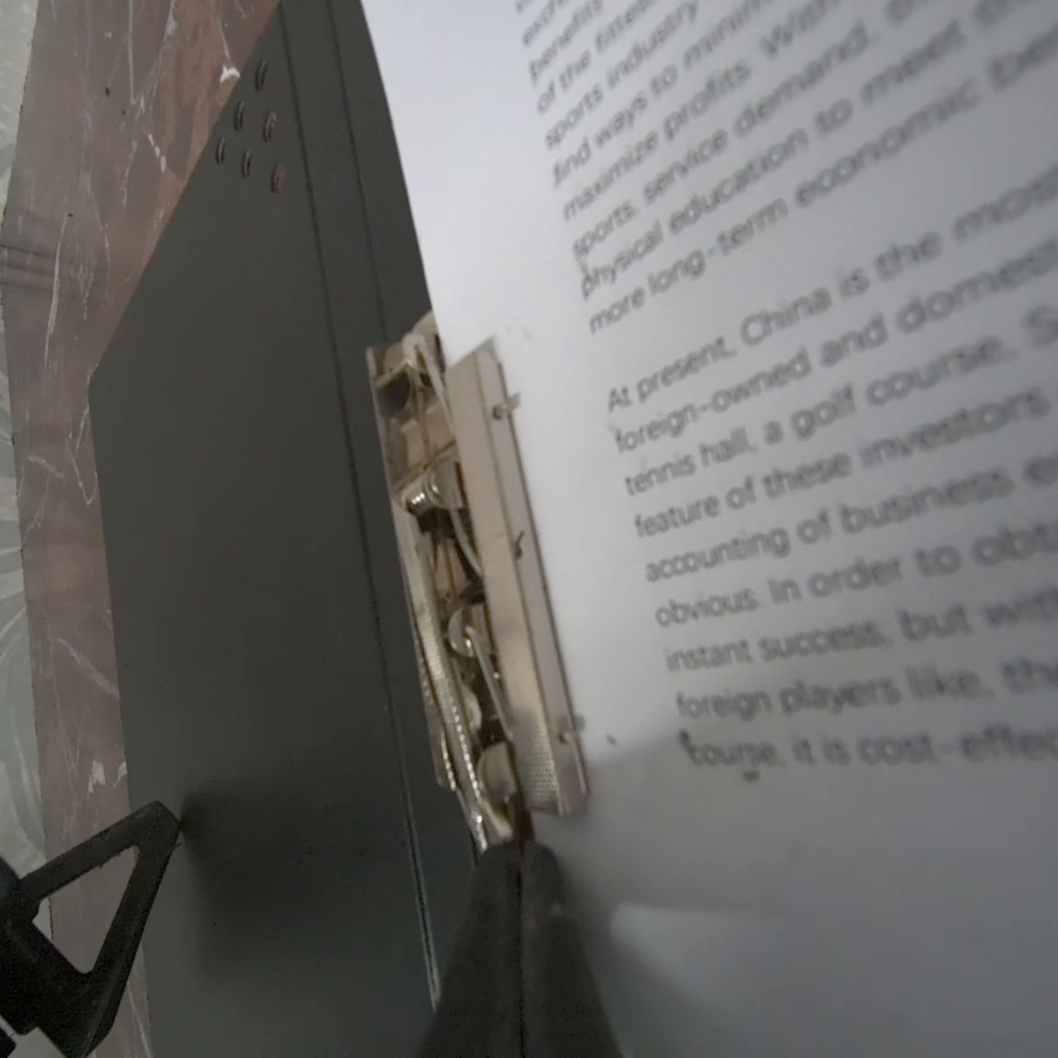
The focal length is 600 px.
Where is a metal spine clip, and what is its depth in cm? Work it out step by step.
Pixel: (501, 721)
Opposite edges: (422, 320), (520, 829)
Span in the image = √((520 − 422)² + (829 − 320)²) = 518 px
Real span ≈ 8.5 cm
Distance from the camera = focal length × real span / span in the image = 600 × 8.5 / 518 = 9.8 cm
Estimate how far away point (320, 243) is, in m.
0.143
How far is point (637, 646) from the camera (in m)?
0.081
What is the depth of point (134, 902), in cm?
22.1
